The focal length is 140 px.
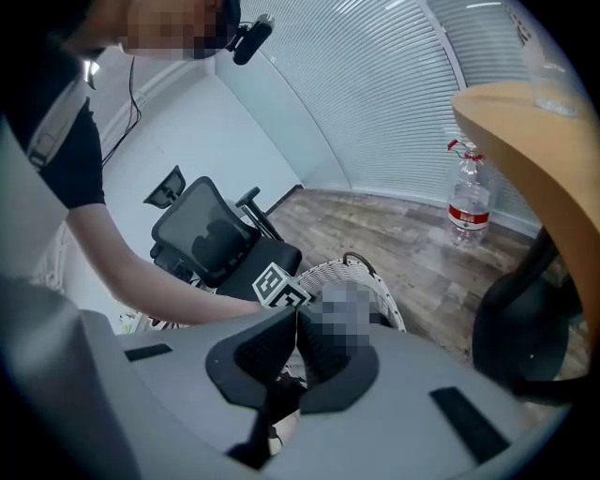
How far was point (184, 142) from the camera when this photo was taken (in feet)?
5.13

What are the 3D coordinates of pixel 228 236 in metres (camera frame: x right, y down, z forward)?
(-0.445, -0.020, 0.845)

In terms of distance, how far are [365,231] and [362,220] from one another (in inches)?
5.07

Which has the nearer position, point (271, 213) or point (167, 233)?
point (167, 233)

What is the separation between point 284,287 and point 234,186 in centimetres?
234.0

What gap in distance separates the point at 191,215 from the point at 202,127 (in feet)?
6.33

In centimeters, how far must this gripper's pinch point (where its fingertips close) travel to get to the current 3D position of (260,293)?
17.0

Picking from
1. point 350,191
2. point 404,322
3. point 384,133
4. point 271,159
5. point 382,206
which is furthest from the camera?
point 271,159

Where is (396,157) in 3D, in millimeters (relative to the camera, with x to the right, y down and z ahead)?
(667, -568, 775)

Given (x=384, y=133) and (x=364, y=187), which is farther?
(x=364, y=187)

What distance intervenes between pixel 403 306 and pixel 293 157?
207.4cm

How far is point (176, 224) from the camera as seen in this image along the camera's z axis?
0.73m

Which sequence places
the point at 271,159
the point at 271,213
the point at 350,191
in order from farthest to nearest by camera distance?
the point at 271,213
the point at 271,159
the point at 350,191

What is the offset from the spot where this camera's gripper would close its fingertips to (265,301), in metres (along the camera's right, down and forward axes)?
(-0.050, 0.055, 0.127)

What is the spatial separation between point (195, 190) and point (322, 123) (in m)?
1.14

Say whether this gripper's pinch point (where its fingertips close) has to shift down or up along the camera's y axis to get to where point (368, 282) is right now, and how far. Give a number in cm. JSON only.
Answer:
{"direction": "down", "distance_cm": 9.7}

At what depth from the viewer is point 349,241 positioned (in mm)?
1060

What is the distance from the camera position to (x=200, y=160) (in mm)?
1768

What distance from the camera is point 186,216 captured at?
75.3cm

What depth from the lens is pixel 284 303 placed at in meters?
0.24

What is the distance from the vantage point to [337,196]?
1.60 m

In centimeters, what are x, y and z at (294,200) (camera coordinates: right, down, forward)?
(-6.1, -66.0, 229.5)

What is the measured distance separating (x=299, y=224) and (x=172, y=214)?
49.56 inches

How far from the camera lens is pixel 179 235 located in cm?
73.7

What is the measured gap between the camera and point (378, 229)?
964mm

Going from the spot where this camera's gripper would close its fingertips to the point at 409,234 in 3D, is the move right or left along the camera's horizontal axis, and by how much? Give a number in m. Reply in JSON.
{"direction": "right", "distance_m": 0.724}

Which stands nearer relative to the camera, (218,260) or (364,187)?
(218,260)
